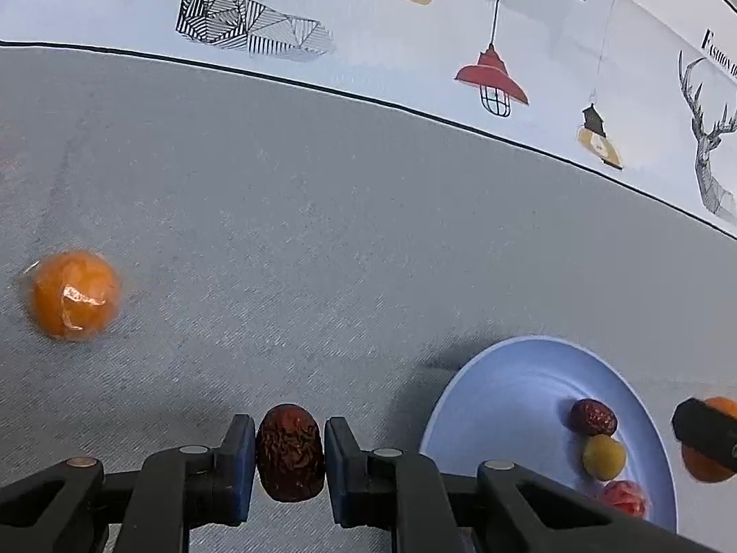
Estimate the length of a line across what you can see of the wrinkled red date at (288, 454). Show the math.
Actual size ≈ 2.9 cm
Opposite edges: (280, 404), (297, 502)
Size in pixels = √((297 − 280)² + (502 − 404)²) = 99 px
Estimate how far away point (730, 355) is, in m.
0.371
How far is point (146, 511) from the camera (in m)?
0.077
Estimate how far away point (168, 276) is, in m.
0.251
